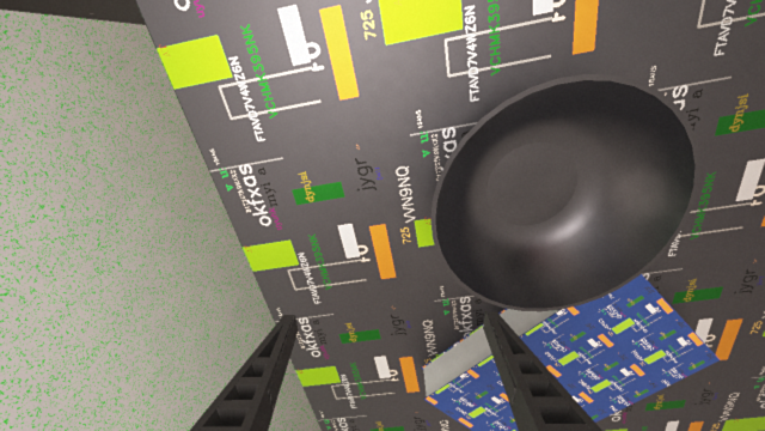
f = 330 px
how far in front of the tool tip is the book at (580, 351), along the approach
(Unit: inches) ~3.6 inches
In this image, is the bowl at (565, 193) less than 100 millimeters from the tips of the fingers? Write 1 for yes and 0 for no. 0
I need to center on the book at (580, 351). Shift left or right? right
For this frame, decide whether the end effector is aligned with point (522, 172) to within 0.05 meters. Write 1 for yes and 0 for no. 0
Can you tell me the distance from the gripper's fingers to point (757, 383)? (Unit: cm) ~44.8 centimeters
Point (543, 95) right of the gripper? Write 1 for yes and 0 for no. 1
